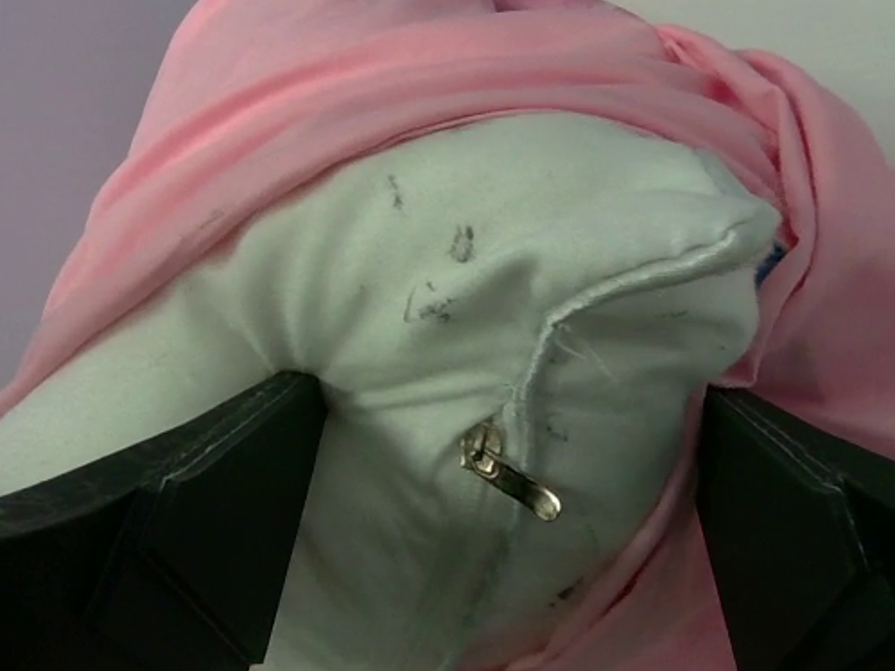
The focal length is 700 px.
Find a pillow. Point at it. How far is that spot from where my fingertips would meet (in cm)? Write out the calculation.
Where the fingertips would meet: at (482, 383), depth ≈ 14.9 cm
Pillow: at (467, 295), depth ≈ 10.9 cm
Forward = object depth - fingertip depth = 10.9 - 14.9 = -4.0 cm
Right of the fingertips ≈ -0.2 cm
Down from the fingertips ≈ -1.9 cm
Distance = √(forward² + right² + down²) = √((-4.0)² + (-0.2)² + (-1.9)²) = 4.4 cm
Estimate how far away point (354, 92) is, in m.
0.13
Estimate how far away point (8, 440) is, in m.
0.13
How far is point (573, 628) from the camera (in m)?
0.13
